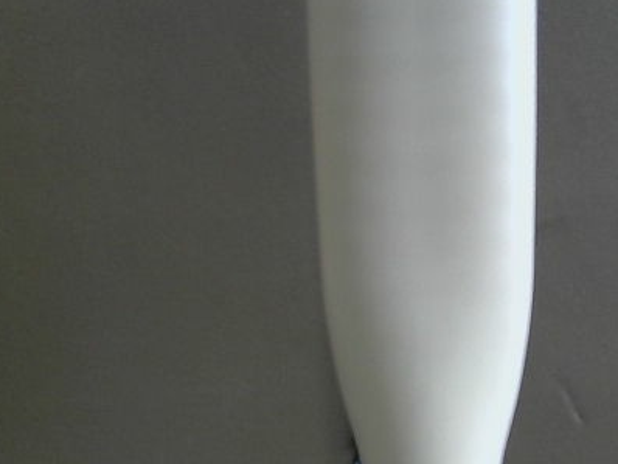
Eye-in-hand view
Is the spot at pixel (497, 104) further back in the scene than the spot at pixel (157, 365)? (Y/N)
N
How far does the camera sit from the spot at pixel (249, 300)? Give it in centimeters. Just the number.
26.9
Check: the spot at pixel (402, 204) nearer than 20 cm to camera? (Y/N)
Y
